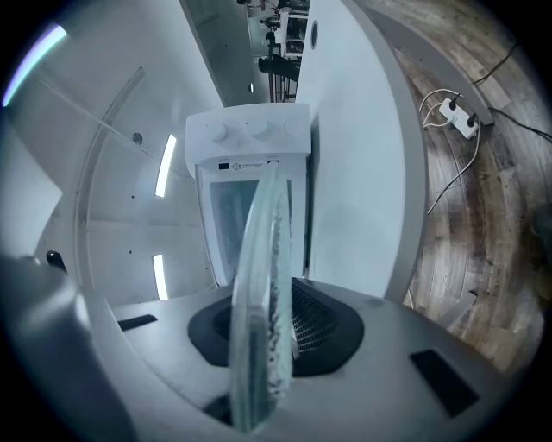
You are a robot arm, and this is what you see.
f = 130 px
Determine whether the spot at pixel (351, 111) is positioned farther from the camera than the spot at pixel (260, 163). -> No.
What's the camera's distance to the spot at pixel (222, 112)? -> 7.2in.
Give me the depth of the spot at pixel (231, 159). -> 9.2in.
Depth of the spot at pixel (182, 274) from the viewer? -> 120.4in.
